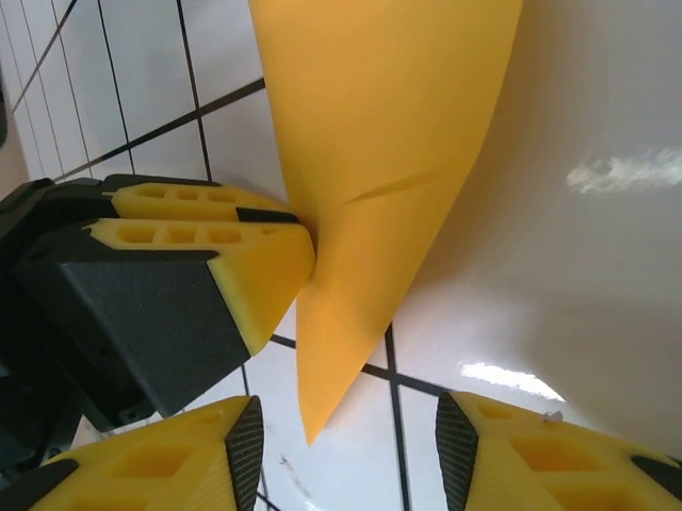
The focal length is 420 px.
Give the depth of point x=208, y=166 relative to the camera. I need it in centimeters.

19.1 cm

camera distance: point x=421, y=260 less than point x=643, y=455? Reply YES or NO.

NO

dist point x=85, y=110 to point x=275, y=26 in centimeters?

24.7 cm

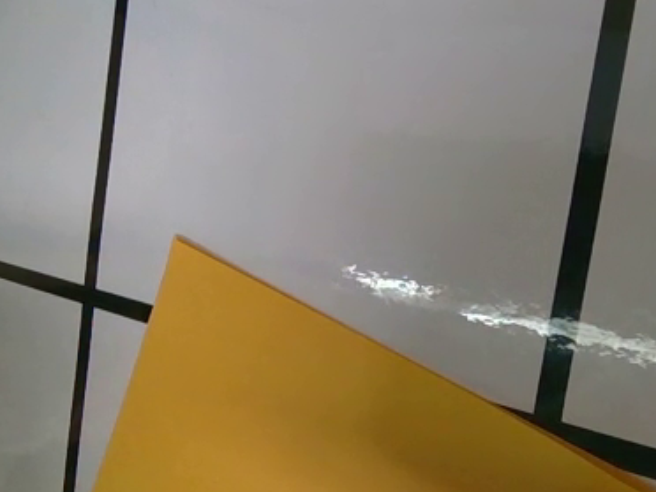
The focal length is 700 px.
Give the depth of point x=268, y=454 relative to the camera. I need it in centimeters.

12.1 cm

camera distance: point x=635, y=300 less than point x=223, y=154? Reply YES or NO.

YES

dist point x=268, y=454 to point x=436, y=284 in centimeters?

4.4 cm

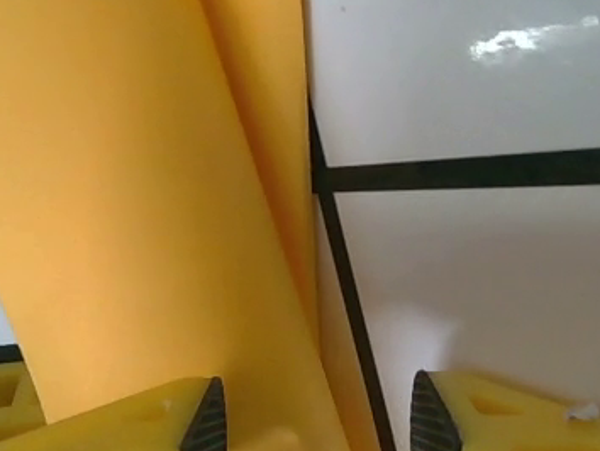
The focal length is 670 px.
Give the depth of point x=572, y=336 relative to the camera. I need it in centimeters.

7.8 cm

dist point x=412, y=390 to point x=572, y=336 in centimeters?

2.9 cm

